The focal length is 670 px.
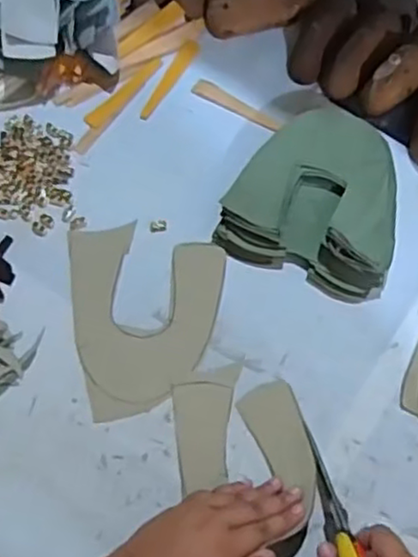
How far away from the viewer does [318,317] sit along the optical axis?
26.20 inches

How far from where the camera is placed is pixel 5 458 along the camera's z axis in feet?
1.994

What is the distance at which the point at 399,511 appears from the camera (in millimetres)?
584

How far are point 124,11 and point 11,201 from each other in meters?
0.269

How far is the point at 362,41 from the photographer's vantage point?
738 millimetres

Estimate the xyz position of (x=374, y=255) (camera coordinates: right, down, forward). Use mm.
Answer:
(161, -22, 646)

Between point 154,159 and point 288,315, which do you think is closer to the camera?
point 288,315

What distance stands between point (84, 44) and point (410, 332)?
0.458 metres

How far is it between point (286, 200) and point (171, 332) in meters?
0.177

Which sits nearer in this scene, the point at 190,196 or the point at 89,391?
the point at 89,391

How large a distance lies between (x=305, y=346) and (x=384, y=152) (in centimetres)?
21.7

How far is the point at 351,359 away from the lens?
2.127 feet

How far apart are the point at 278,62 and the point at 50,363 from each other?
0.431 meters

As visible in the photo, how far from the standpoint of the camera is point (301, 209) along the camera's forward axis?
0.682 metres

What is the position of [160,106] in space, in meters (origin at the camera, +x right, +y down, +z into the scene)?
(-0.054, -0.193, 0.768)

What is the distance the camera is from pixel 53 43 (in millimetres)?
724

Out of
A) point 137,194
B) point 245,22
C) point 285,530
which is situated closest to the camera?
point 285,530

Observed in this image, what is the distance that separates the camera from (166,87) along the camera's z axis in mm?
781

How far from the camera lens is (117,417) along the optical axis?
62.4 cm

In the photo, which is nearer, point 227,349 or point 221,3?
point 227,349

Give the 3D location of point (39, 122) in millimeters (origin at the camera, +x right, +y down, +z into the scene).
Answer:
(-185, -172, 755)

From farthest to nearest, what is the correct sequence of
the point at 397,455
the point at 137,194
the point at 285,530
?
the point at 137,194
the point at 397,455
the point at 285,530

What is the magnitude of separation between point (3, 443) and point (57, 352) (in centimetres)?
9.6
